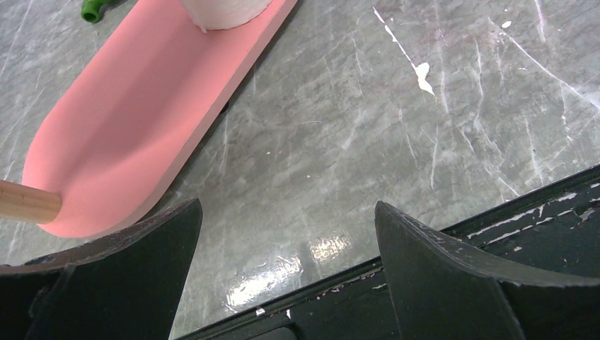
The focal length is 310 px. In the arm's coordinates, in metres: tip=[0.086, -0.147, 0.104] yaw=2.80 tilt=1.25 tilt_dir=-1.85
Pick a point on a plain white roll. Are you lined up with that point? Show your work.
Plain white roll: at (215, 14)
Spot straight below the gripper: (317, 237)
Error right in the picture ≈ -0.087 m
Error up in the picture ≈ 0.202 m
Picture right, in the arm's axes = (cos(yaw), sin(yaw)) = (cos(2.80), sin(2.80)) = (-0.942, 0.335)
Picture up, in the arm's axes = (-sin(yaw), cos(yaw)) = (-0.335, -0.942)
Move = error right × picture right + error up × picture up = -0.087 × (-0.942, 0.335) + 0.202 × (-0.335, -0.942) = (0.014, -0.219) m
Target = tip + move = (0.086, -0.147) + (0.014, -0.219) = (0.100, -0.366) m
Length of the move = √(0.014² + (-0.219)²) = 0.219 m
Lined up (within 0.02 m)? 0.219 ≥ 0.02, so no
